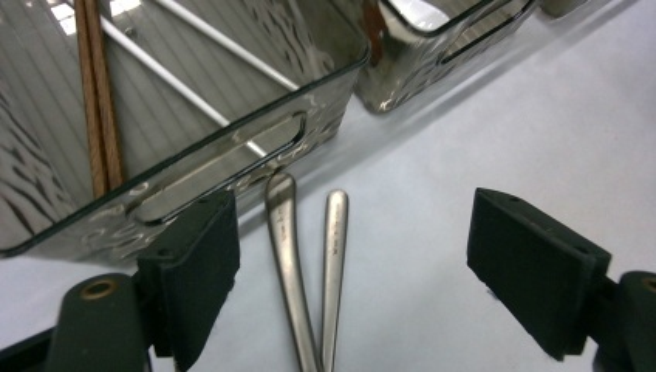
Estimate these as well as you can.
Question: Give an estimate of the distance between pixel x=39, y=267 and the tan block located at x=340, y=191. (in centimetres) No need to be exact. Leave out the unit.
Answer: tan block not visible

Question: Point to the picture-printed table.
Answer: no picture-printed table visible

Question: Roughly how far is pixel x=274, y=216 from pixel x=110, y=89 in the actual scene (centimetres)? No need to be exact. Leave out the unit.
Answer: 12

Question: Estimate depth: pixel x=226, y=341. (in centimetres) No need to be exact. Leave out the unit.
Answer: 17

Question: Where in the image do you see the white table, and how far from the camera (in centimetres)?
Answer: x=481, y=117, 23 cm

